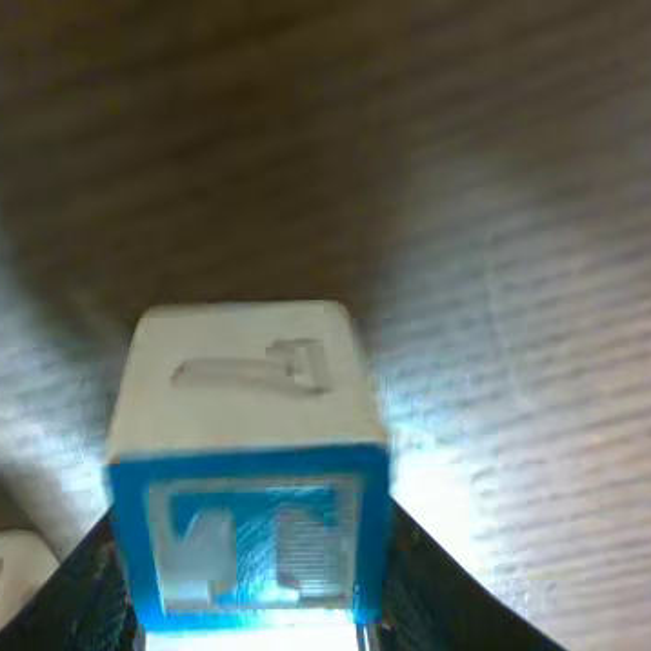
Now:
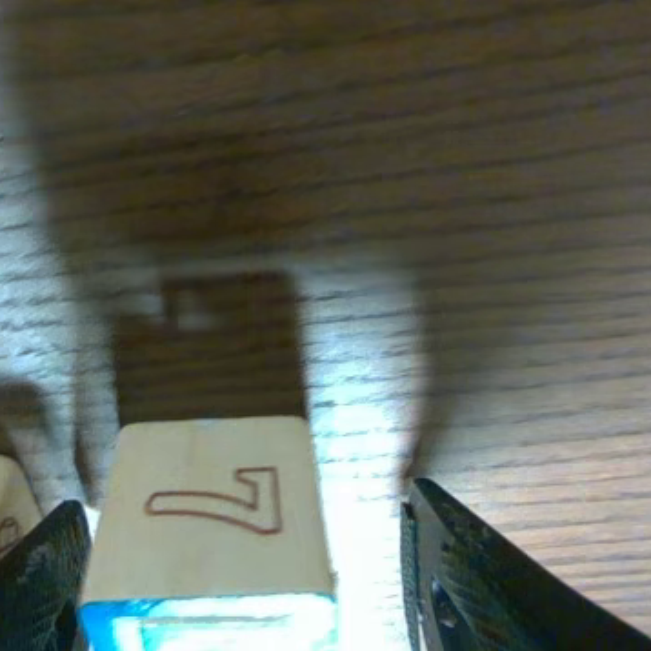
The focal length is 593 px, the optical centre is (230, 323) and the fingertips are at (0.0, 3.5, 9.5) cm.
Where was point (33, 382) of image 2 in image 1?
[40, 463]
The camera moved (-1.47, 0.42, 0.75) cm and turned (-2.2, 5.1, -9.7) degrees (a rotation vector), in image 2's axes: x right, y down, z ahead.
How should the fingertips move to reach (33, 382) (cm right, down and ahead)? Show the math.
In image 1: (40, 463)
Lens distortion: small
Without the rotation = (40, 463) rotated by (2.2, -5.1, 9.7) degrees = (-38, 404)
Parallax in x = -38 - 33 = -71 px
Pixels from centre = -38 - 230 = -268 px
Depth = (focal length × move right - pixels from centre × move ahead) / parallax = (593 × (-1.47) - (-268) × 0.75) / (-71) = (-871.71 - (-201)) / (-71) = -670.71 / (-71) = 9.4 cm
Right of the camera = (x - centre x) × depth / focal length = (33 - 230) × 9.4 / 593 = -3.1 cm
Down from the camera = (y - centre y) × depth / focal length = (382 - 323) × 9.4 / 593 = 0.9 cm
Offset = (right, down, depth) - fingertips = (-3.1, 0.9, 9.4) - (0.0, 3.5, 9.5) = (-3.1, -2.6, -0.1) cm
Is that point where the fingertips would close? no
